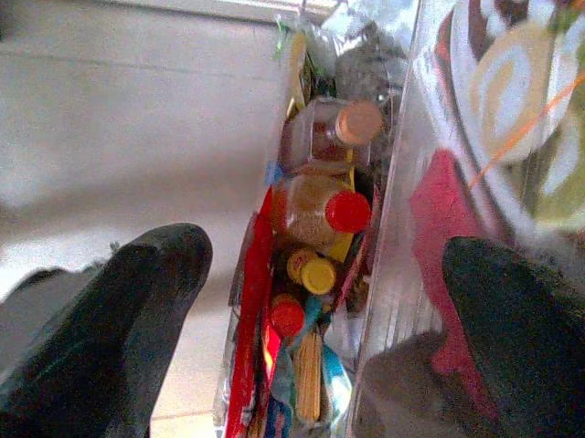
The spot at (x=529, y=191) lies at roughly 10.1 centimeters from the camera.
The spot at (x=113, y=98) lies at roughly 59.6 centimeters from the camera.
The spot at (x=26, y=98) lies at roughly 56.2 centimeters from the camera.
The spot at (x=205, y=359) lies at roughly 67.7 centimeters from the camera.
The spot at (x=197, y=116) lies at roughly 63.5 centimeters from the camera.
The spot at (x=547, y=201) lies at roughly 9.8 centimeters from the camera.
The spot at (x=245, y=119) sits 65.6 centimeters from the camera.
